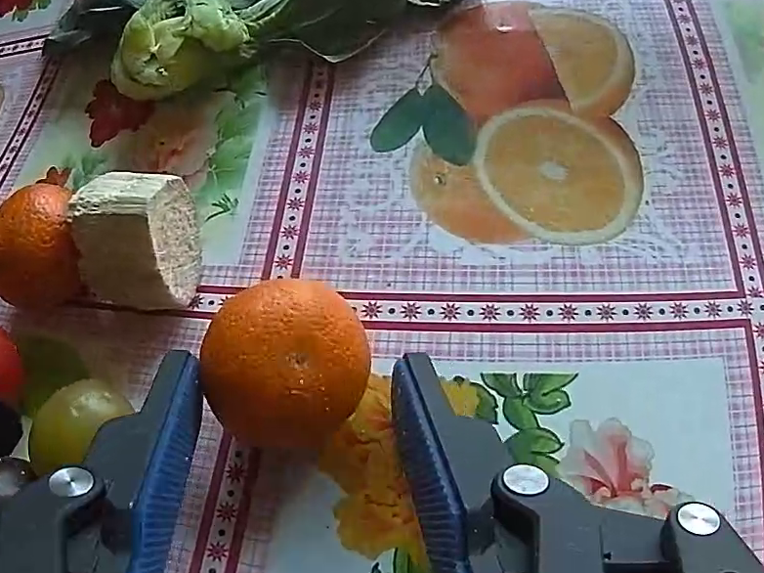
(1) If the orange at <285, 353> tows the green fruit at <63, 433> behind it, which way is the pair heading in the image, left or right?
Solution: right
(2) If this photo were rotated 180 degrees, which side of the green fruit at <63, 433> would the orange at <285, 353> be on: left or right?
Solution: left
